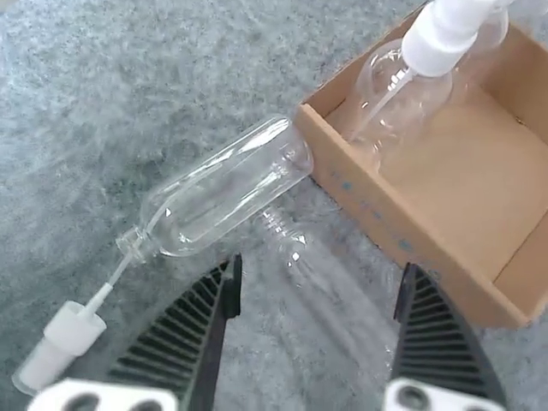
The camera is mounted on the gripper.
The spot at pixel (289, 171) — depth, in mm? 260
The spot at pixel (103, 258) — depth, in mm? 216
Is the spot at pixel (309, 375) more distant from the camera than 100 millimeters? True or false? true
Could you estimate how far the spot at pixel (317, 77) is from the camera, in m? 0.286
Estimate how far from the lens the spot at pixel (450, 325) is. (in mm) 98
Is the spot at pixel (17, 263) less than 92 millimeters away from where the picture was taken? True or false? false
